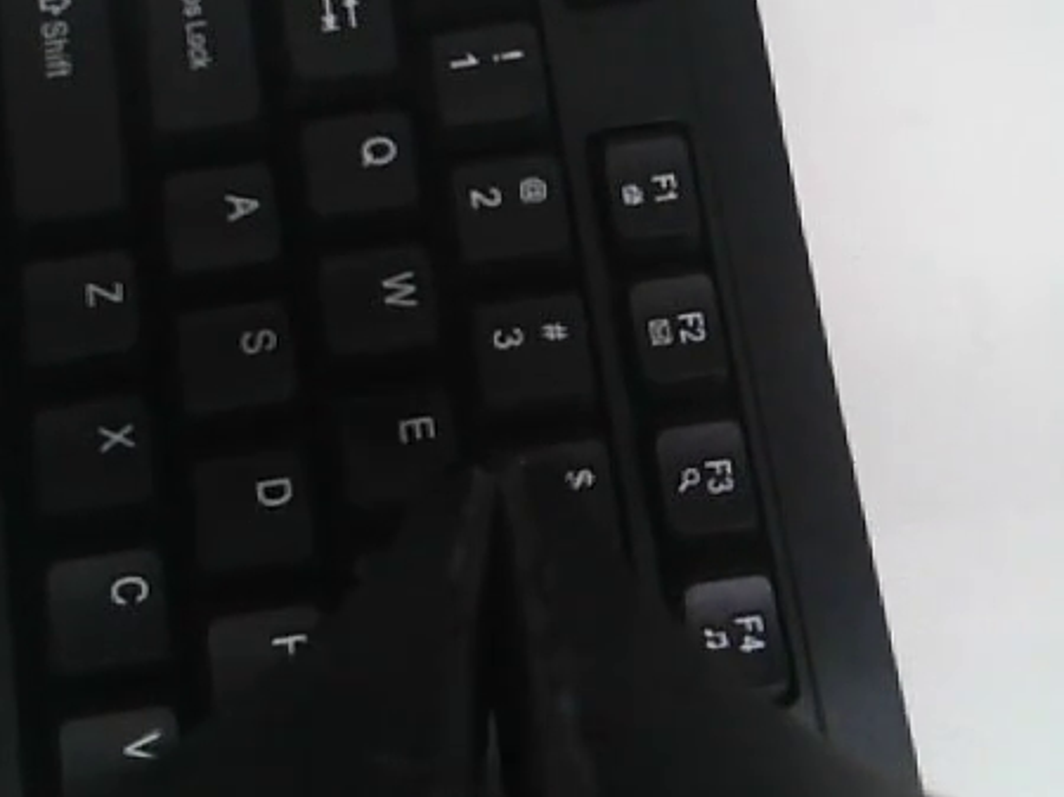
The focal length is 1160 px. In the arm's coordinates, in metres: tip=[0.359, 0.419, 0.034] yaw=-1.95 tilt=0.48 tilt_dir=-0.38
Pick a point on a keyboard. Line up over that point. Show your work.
Keyboard: at (190, 225)
Going straight down, the gripper lands at: (488, 578)
Error right in the image ≈ -0.040 m
Error up in the image ≈ 0.044 m
Image right, in the arm's axes = (cos(yaw), sin(yaw)) = (cos(-1.95), sin(-1.95)) = (-0.370, -0.929)
Image up, in the arm's axes = (-sin(yaw), cos(yaw)) = (0.929, -0.370)
Move = error right × image right + error up × image up = -0.040 × (-0.370, -0.929) + 0.044 × (0.929, -0.370) = (0.056, 0.021) m
Target = tip + move = (0.359, 0.419) + (0.056, 0.021) = (0.415, 0.440) m
Distance to move = √(0.056² + 0.021²) = 0.060 m
Lined up before moving (within 0.02 m)? 0.060 ≥ 0.02, so no
